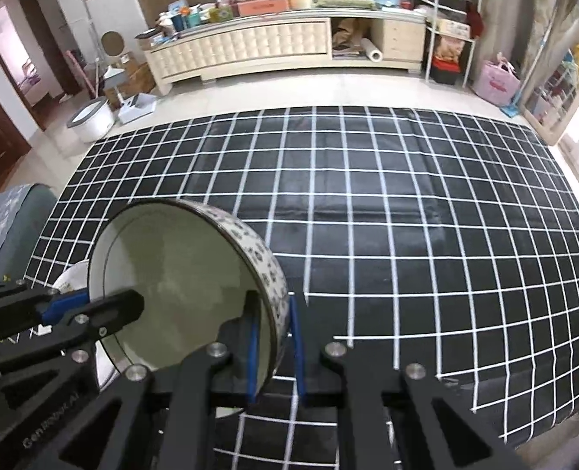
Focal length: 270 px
the pale tiled floor at <273, 92> camera range = 127.5 cm.
lens-to-white grid at <403, 217> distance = 31.9 cm.
the point at <223, 30> to the long cream cabinet at <246, 45> straight line = 16.7 cm.
bowl pixel = <181, 278>
